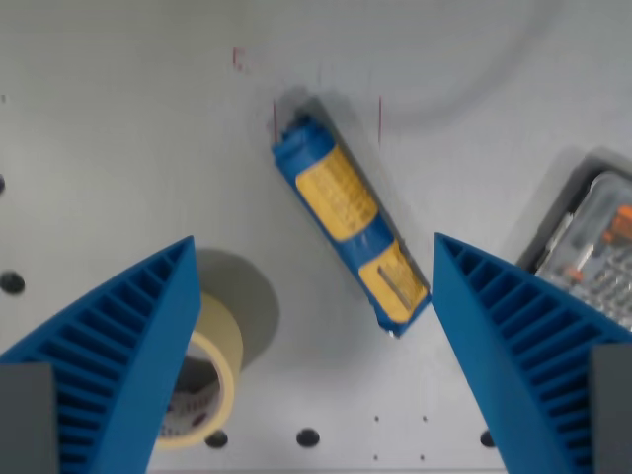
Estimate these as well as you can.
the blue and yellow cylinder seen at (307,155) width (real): 4 centimetres
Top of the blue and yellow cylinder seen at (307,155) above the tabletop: 3 centimetres
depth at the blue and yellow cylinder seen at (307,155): 34 centimetres
